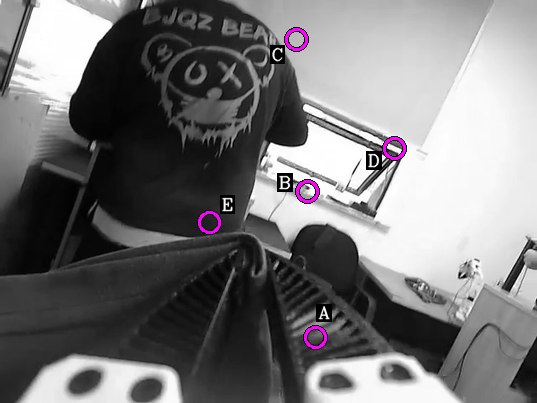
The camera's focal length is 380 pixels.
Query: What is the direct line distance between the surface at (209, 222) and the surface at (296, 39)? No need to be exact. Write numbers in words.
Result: Five feet
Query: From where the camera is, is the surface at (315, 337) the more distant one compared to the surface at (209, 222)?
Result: No
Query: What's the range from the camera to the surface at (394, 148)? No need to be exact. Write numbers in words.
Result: Seven feet
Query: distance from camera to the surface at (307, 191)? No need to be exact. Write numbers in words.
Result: Eight feet
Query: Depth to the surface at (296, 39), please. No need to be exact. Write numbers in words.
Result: Seven feet
